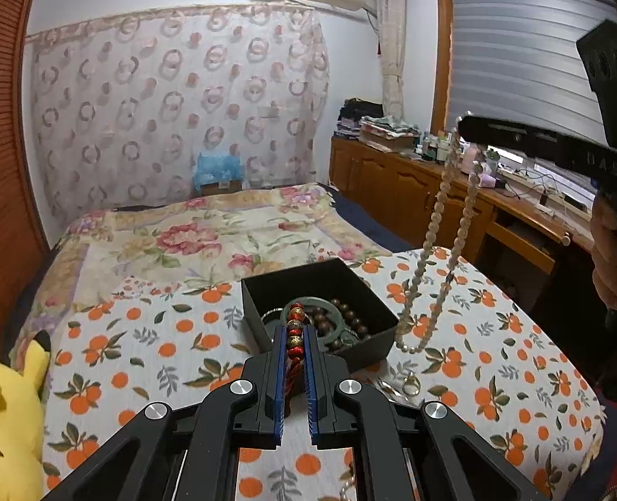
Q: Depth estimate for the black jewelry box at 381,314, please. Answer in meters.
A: 0.288
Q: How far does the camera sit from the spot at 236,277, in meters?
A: 0.838
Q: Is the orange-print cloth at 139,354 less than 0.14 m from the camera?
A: No
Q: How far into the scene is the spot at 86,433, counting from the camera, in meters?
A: 0.155
